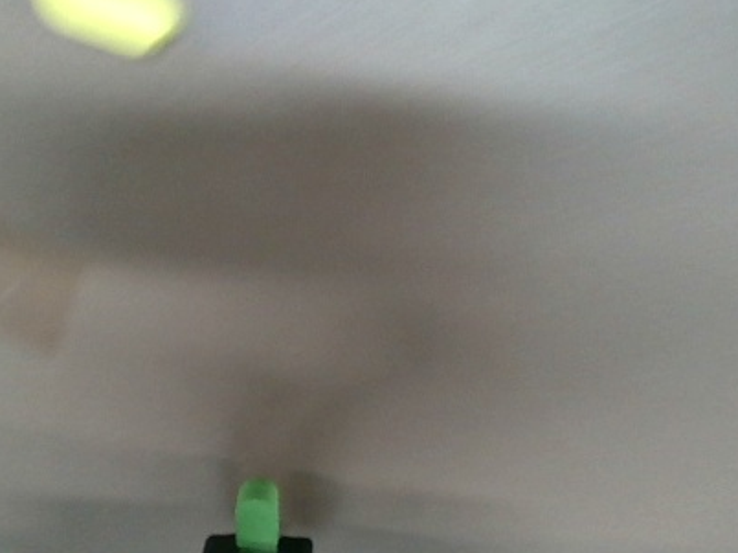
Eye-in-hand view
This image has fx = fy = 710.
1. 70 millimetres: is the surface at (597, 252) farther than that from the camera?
yes
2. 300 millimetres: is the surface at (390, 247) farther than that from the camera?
no
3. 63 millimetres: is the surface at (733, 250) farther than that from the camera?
yes
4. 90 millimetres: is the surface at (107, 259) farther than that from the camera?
yes
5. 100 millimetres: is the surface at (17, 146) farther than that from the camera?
yes
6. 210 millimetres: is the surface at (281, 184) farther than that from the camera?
no
